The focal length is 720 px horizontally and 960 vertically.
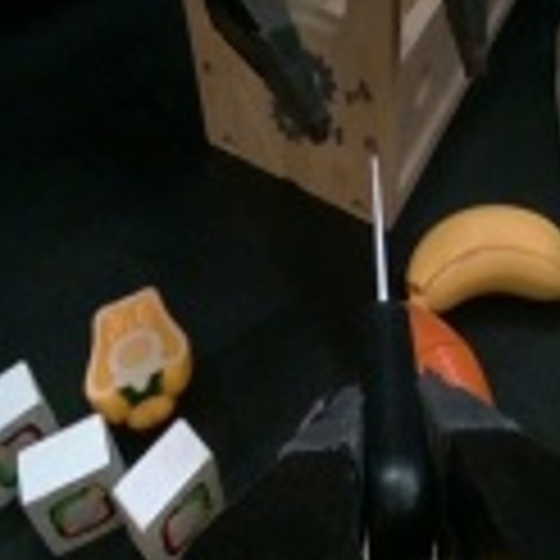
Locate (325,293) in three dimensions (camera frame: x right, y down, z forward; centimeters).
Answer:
(2.5, 0.6, 38.0)

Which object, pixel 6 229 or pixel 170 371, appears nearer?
pixel 170 371

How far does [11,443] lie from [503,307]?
23.9 cm

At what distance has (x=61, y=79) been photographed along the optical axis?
520 millimetres

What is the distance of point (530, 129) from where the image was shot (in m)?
0.427

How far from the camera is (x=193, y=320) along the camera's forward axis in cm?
38.2

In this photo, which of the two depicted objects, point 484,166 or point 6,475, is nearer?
point 6,475

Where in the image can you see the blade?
(380, 243)

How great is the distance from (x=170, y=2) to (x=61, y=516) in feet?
1.120

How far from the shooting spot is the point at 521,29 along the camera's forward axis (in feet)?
1.583

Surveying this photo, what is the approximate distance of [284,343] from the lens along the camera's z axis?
366 millimetres

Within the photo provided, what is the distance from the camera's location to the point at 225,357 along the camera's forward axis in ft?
1.201

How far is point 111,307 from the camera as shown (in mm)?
368

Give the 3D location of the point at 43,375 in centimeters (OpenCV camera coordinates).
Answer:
(-12.0, 3.7, 37.7)

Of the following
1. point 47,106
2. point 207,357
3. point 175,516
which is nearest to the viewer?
point 175,516

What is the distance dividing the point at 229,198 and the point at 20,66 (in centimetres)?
20.4

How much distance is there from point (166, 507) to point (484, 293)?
0.588ft

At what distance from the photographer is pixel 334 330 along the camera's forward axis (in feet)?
1.200
